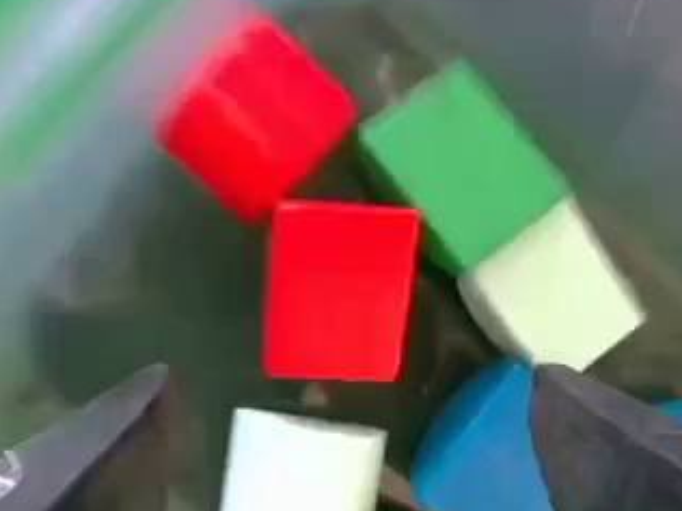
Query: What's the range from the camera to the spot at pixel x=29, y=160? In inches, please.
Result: 6.4 in
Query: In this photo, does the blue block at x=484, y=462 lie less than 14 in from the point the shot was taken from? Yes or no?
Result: yes
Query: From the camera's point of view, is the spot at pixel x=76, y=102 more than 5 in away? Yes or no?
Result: yes
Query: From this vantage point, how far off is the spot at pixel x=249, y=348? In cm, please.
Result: 17.1 cm
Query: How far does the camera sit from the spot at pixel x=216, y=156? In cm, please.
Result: 15.1 cm
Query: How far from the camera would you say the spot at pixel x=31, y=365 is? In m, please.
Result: 0.162 m
